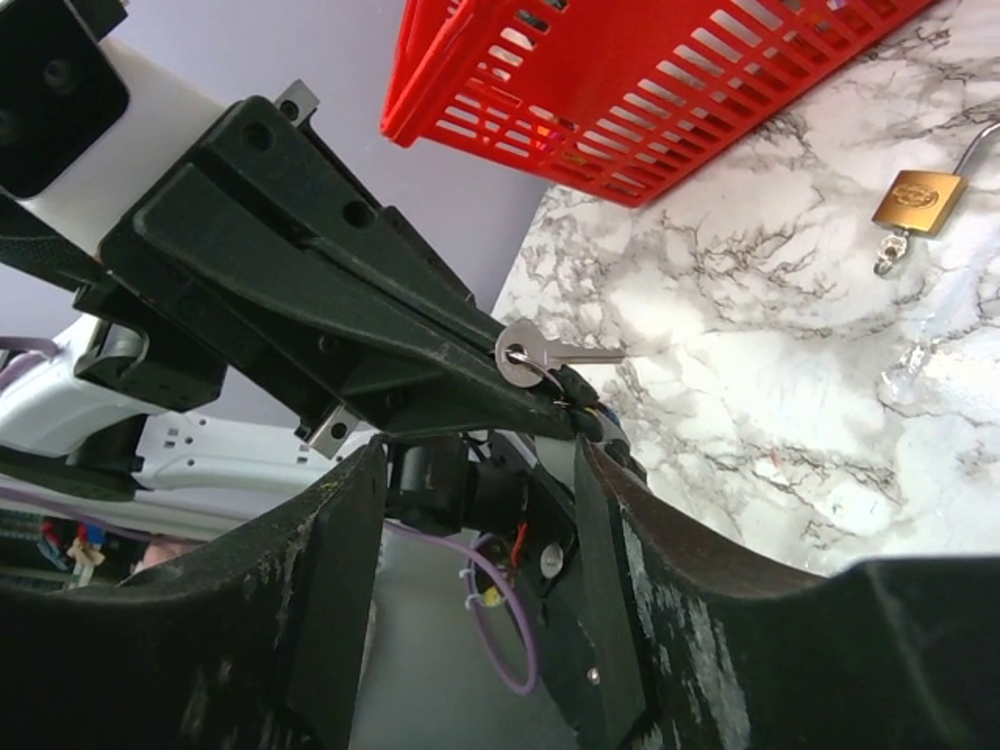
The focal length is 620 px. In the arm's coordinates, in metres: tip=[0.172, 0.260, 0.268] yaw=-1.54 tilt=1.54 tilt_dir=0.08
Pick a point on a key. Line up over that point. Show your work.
Key: at (525, 355)
Going straight down, the gripper lands at: (984, 613)
Gap right in the picture ≈ 0.016 m (as if seen from straight overhead; perspective puts the point's pixel left of the landing spot)
Gap up in the picture ≈ 0.024 m
Picture right, in the arm's axes = (cos(yaw), sin(yaw)) = (cos(-1.54), sin(-1.54)) = (0.031, -1.000)
Picture up, in the arm's axes = (-sin(yaw), cos(yaw)) = (1.000, 0.031)
Move = gap right × picture right + gap up × picture up = 0.016 × (0.031, -1.000) + 0.024 × (1.000, 0.031) = (0.024, -0.015) m
Goal = tip + move = (0.172, 0.260) + (0.024, -0.015) = (0.196, 0.245) m
Distance to move = √(0.024² + (-0.015)²) = 0.028 m
Lined up to begin with (within 0.02 m)? 0.028 ≥ 0.02, so no
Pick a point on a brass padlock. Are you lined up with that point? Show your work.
Brass padlock: at (917, 203)
Going straight down, the gripper lands at: (984, 613)
Gap right in the picture ≈ 0.063 m (as if seen from straight overhead; perspective puts the point's pixel left of the landing spot)
Gap up in the picture ≈ 0.196 m
Picture right, in the arm's axes = (cos(yaw), sin(yaw)) = (cos(-1.54), sin(-1.54)) = (0.031, -1.000)
Picture up, in the arm's axes = (-sin(yaw), cos(yaw)) = (1.000, 0.031)
Move = gap right × picture right + gap up × picture up = 0.063 × (0.031, -1.000) + 0.196 × (1.000, 0.031) = (0.198, -0.057) m
Goal = tip + move = (0.172, 0.260) + (0.198, -0.057) = (0.370, 0.203) m
Distance to move = √(0.198² + (-0.057)²) = 0.206 m
Lined up (within 0.02 m)? 0.206 ≥ 0.02, so no
